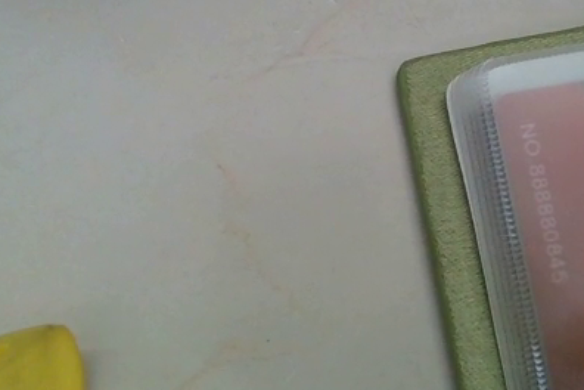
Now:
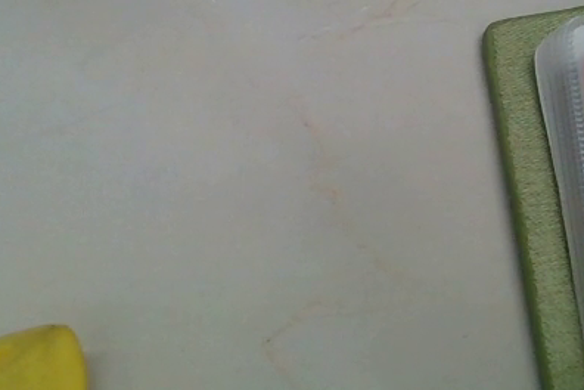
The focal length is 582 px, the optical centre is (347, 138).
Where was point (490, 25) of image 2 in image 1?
[403, 64]
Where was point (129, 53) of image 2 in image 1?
[30, 100]
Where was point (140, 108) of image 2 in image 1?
[42, 157]
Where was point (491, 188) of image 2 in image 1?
[409, 227]
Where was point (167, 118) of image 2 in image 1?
[71, 167]
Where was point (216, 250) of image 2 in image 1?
[124, 303]
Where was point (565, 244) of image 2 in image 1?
[483, 282]
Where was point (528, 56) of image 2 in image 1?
[441, 94]
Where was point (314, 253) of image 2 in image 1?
[228, 302]
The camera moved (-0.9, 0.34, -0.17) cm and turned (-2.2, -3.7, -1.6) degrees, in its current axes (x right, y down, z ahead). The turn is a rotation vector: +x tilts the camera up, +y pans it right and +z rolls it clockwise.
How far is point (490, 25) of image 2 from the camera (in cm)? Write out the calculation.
In image 1: (403, 64)
Lens distortion: small
Corrected for the turn = (403, 64) rotated by (2.2, 3.7, 1.6) degrees = (444, 43)
Disparity in x = 444 - 490 = -46 px
Pixels from centre = 444 - 347 = 97 px
Depth = (focal length * move right - pixels from centre * move ahead) / disparity = (582 * (-0.9) - 97 * (-0.17)) / (-46) = (-523.8 - (-16.49)) / (-46) = -507.31 / (-46) = 11.0 cm
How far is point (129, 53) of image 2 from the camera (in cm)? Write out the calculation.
In image 1: (30, 100)
Lens distortion: small
Corrected for the turn = (30, 100) rotated by (2.2, 3.7, 1.6) degrees = (78, 71)
Disparity in x = 78 - 129 = -51 px
Pixels from centre = 78 - 347 = -269 px
Depth = (focal length * move right - pixels from centre * move ahead) / disparity = (582 * (-0.9) - (-269) * (-0.17)) / (-51) = (-523.8 - 45.73) / (-51) = -569.53 / (-51) = 11.2 cm
